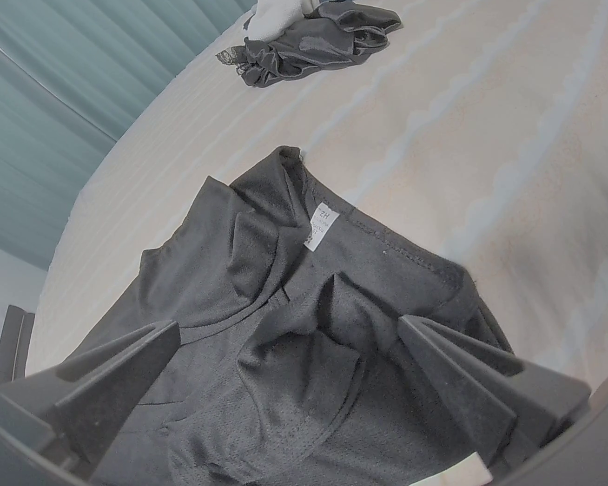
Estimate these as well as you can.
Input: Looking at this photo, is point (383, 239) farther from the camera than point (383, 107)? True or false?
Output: False
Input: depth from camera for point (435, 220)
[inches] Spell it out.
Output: Five inches
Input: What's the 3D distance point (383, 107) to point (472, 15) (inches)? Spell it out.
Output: Seven inches
